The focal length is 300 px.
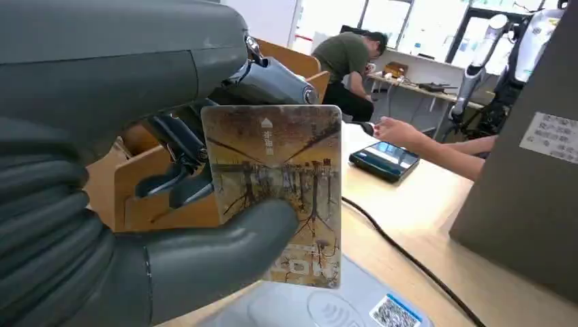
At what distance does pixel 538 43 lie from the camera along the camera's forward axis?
4.674 feet

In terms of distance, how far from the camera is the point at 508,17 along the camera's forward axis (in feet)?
5.030
